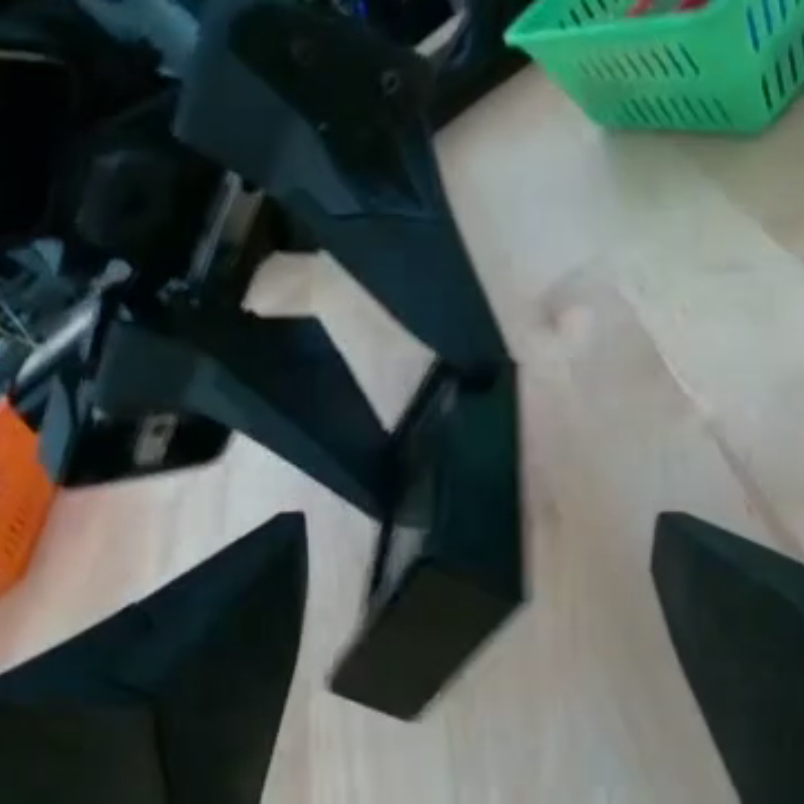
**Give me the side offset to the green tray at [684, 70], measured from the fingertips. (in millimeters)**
Right 83 mm

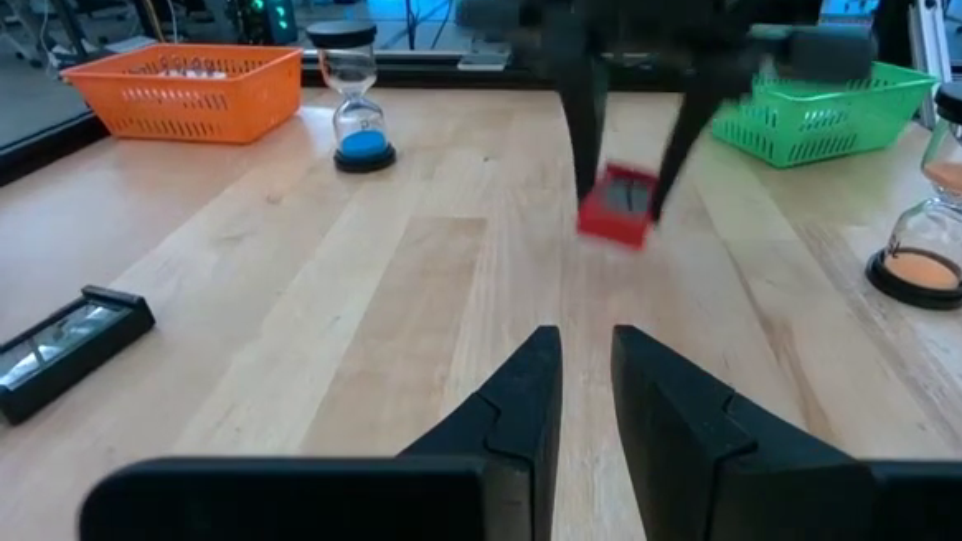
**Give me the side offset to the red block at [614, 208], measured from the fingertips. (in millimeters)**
Right 28 mm

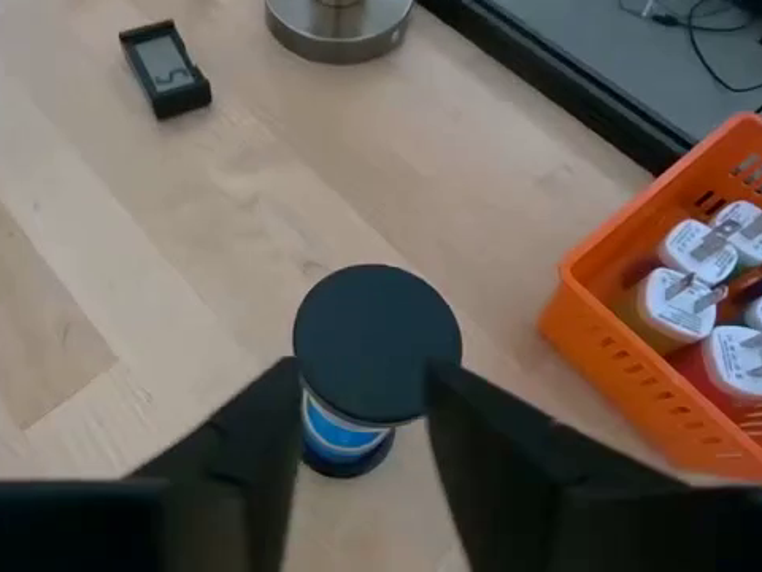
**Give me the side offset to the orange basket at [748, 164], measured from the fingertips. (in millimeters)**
Right 209 mm

